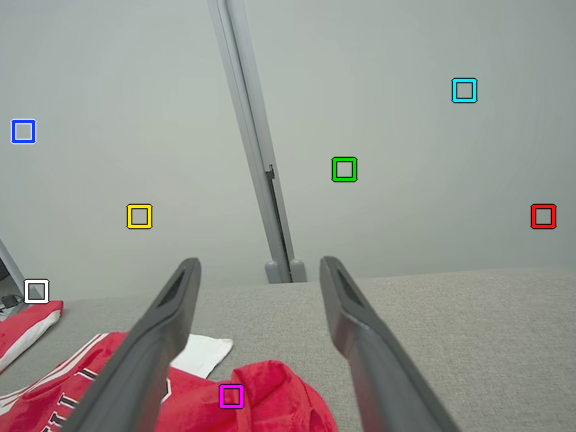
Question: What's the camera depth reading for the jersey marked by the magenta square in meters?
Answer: 0.244 m

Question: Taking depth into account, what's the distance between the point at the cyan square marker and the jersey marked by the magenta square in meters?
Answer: 0.656 m

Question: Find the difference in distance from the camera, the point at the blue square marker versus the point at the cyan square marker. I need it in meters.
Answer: 0.150 m

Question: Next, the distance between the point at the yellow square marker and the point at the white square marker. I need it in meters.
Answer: 0.599 m

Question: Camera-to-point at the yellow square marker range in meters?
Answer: 0.803 m

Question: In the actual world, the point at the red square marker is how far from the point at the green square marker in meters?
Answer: 0.420 m

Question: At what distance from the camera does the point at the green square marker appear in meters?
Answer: 0.686 m

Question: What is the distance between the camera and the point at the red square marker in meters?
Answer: 0.660 m

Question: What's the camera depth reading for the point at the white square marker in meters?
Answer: 0.970 m

